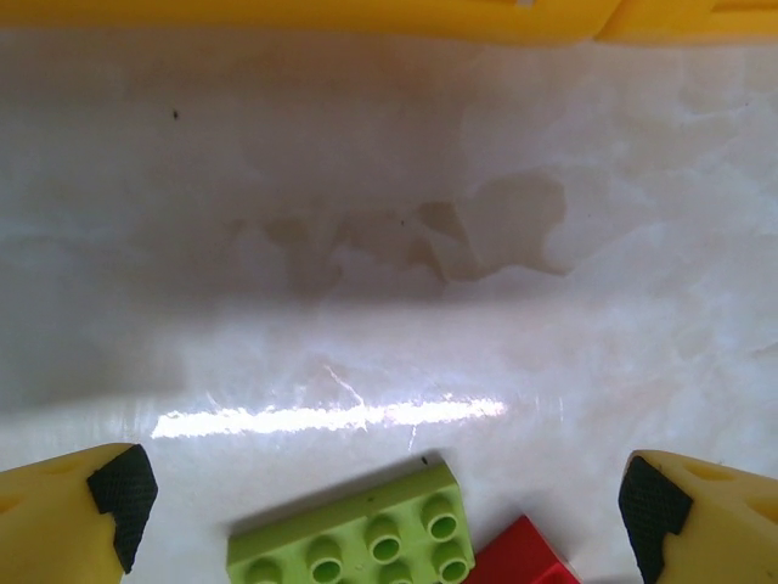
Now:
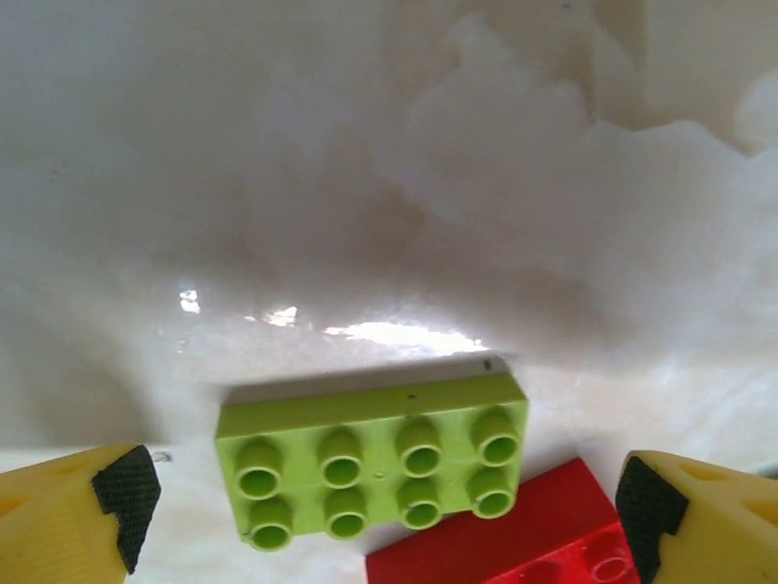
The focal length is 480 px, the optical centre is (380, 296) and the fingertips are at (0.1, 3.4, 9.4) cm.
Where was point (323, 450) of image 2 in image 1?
[310, 557]
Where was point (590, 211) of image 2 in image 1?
[464, 337]
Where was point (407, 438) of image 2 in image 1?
[372, 534]
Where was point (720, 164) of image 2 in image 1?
[546, 285]
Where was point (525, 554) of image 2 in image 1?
out of view
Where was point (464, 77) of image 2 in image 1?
[348, 279]
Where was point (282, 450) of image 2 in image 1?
[279, 565]
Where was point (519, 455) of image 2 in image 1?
[463, 527]
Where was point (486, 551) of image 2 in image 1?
out of view
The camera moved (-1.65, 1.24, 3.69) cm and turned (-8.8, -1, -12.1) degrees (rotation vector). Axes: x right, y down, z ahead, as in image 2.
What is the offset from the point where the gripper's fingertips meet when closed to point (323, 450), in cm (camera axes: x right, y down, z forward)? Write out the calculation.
Match in image 1: (310, 557)
Lens distortion: small
Corrected for the turn = (310, 557) rotated by (8.8, 1, 12.1) degrees = (281, 450)
Shift in x = 281 - 323 = -42 px
Pixels from centre = 281 - 380 = -99 px
Depth = (focal length * move right - pixels from centre * move ahead) / shift = (480 * (-1.65) - (-99) * 3.69) / (-42) = (-792 - (-365.31)) / (-42) = -426.69 / (-42) = 10.2 cm
Right of the camera = (x - centre x) * depth / focal length = (323 - 380) * 10.2 / 480 = -1.2 cm
Down from the camera = (y - centre y) * depth / focal length = (450 - 296) * 10.2 / 480 = 3.3 cm
Offset = (right, down, depth) - fingertips = (-1.2, 3.3, 10.2) - (0.1, 3.4, 9.4) = (-1.3, -0.1, 0.8) cm
If I closed now, would that point be between the fingertips? maybe
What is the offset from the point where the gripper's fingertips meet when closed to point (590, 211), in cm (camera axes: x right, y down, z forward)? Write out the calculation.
Match in image 1: (464, 337)
Lens distortion: small
Corrected for the turn = (464, 337) rotated by (8.8, 1, 12.1) degrees = (470, 281)
Shift in x = 470 - 590 = -120 px
Pixels from centre = 470 - 380 = 90 px
Depth = (focal length * move right - pixels from centre * move ahead) / shift = (480 * (-1.65) - 90 * 3.69) / (-120) = (-792 - 332.1) / (-120) = -1124.1 / (-120) = 9.4 cm
Right of the camera = (x - centre x) * depth / focal length = (590 - 380) * 9.4 / 480 = 4.1 cm
Down from the camera = (y - centre y) * depth / focal length = (211 - 296) * 9.4 / 480 = -1.7 cm
Offset = (right, down, depth) - fingertips = (4.1, -1.7, 9.4) - (0.1, 3.4, 9.4) = (4.0, -5.1, 0.0) cm
If I closed now, would that point be between the fingertips? no
